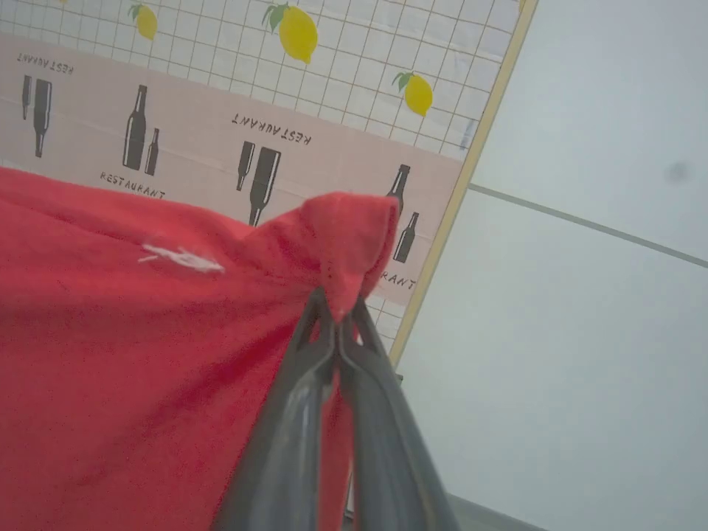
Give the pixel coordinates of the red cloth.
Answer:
(36,332)

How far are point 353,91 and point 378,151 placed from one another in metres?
0.137

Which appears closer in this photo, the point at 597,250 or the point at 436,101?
the point at 436,101

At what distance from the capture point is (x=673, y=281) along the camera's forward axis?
85.9cm

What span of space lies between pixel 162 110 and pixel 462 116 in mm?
642

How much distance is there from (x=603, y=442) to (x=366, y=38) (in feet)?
3.663

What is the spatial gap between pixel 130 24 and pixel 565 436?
1.441m

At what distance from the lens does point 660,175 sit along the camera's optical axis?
81.9cm

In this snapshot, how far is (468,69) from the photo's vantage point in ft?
2.358

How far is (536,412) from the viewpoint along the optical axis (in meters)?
0.968

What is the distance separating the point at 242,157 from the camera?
0.769 metres

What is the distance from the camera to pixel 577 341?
0.917 metres

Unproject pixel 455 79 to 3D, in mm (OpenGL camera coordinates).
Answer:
(199, 365, -726)

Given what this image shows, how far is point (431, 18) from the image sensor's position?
2.334ft

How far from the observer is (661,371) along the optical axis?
0.903 meters

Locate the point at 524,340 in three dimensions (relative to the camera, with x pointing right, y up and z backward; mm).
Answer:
(421, -185, -935)

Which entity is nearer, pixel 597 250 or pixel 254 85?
pixel 254 85
